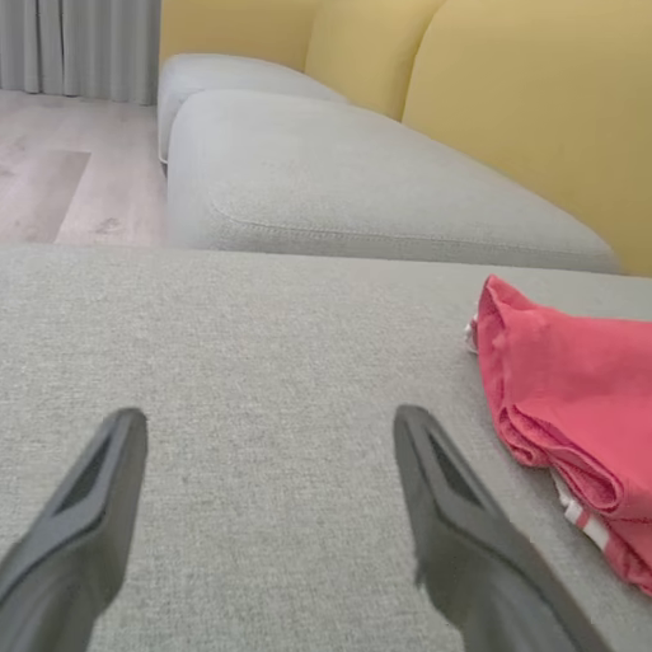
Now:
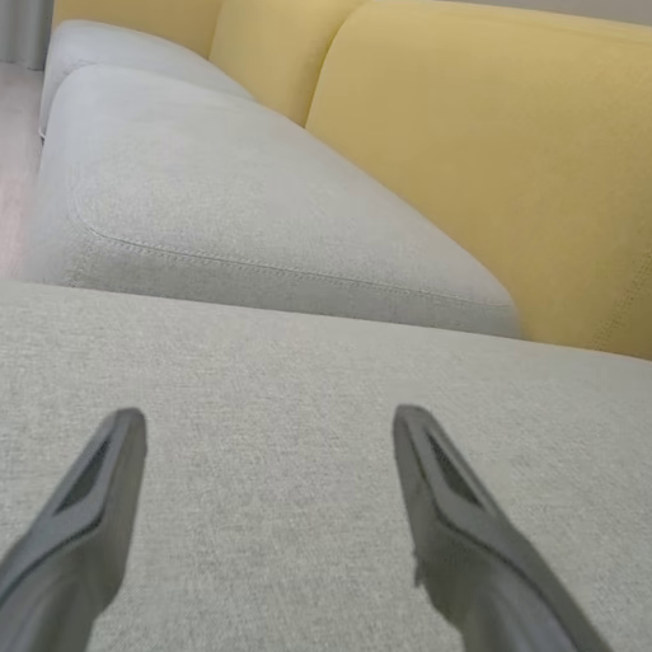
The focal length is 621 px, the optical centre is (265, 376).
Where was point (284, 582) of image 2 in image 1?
[406, 391]
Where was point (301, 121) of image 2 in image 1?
[397, 116]
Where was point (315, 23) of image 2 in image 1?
[405, 23]
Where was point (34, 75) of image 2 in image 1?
[147, 110]
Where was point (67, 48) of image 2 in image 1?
[178, 80]
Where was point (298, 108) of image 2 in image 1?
[393, 105]
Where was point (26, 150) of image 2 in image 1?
[146, 176]
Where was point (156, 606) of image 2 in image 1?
[324, 397]
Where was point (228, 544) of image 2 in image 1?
[366, 372]
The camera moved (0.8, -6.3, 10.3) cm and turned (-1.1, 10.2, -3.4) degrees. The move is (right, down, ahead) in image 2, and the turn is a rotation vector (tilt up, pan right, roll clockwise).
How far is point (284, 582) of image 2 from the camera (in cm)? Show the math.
In image 1: (406, 391)
Lens distortion: small
With the camera's turn undone = (406, 391) rotated by (1.1, -10.2, 3.4) degrees = (292, 384)
Parallax in y = 384 - 582 = -198 px
Pixels from centre = 384 - 376 = 8 px
Depth = (focal length * move down - pixels from centre * move ahead) / parallax = (621 * (-6.3) - 8 * 10.3) / (-198) = (-3912.3 - 82.4) / (-198) = -3994.7 / (-198) = 20.2 cm
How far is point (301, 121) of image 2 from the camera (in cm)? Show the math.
In image 1: (397, 116)
Lens distortion: small
With the camera's turn undone = (397, 116) rotated by (1.1, -10.2, 3.4) degrees = (300, 113)
Parallax in y = 113 - 121 = -8 px, too small to triangulate
Depth by eye ≈ 162.2 cm
